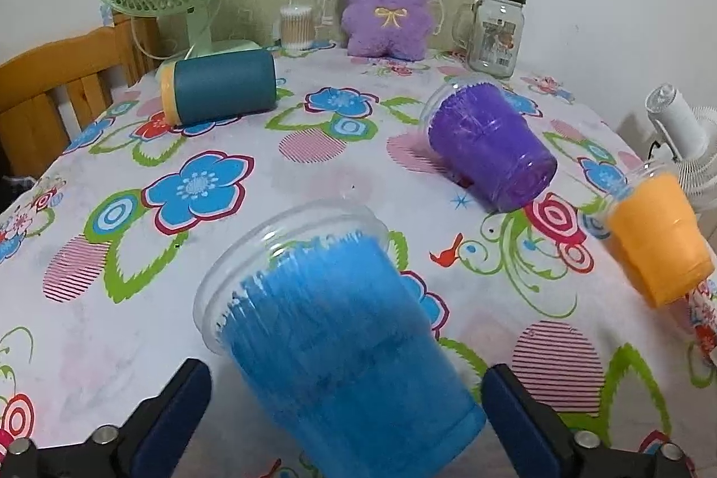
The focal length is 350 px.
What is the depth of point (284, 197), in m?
0.22
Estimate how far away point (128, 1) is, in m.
0.27
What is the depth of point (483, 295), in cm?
17.2
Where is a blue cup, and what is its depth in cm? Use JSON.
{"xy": [336, 357], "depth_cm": 8.7}
